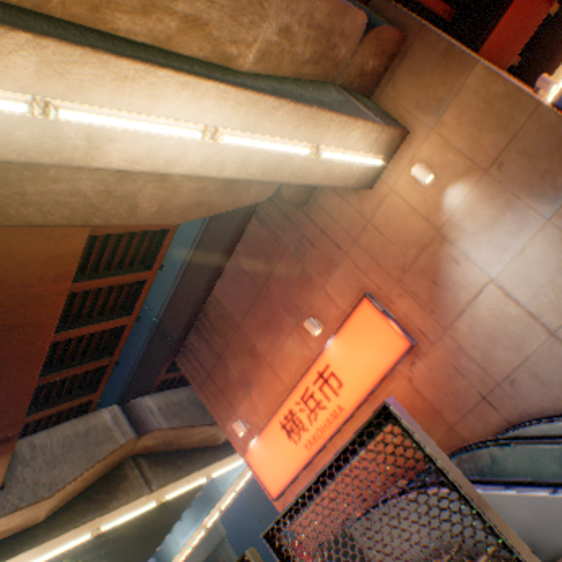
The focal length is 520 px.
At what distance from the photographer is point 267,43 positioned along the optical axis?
320 inches

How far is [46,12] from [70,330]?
30.0 ft

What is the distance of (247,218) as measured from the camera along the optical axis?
49.4 feet

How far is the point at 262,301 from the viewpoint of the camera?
48.0 feet

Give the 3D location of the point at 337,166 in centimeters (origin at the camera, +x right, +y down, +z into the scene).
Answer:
(111, -226, 1043)

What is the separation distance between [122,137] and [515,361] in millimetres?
8250

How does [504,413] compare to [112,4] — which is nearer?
[112,4]

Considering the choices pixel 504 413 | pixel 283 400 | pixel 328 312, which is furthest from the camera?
pixel 283 400

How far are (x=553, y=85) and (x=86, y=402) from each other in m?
15.9

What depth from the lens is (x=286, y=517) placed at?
2624 mm

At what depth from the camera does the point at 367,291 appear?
12.3 metres

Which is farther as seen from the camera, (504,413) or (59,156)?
(504,413)

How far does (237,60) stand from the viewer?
26.0ft

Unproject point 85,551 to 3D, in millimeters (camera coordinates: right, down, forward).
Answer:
(-10522, 14577, 27410)

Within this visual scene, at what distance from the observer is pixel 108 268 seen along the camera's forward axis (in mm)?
13325

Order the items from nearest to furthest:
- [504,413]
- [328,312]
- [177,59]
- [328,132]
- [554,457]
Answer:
[177,59] < [554,457] < [328,132] < [504,413] < [328,312]

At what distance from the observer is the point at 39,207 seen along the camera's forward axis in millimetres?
7546

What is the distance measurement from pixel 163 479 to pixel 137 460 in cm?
115

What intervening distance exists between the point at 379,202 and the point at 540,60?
10.2 m

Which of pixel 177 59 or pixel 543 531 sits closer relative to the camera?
pixel 543 531

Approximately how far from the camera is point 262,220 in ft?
47.1

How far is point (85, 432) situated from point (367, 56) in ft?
44.4

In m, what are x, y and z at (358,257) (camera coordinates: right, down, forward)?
(1.84, -0.54, 12.41)
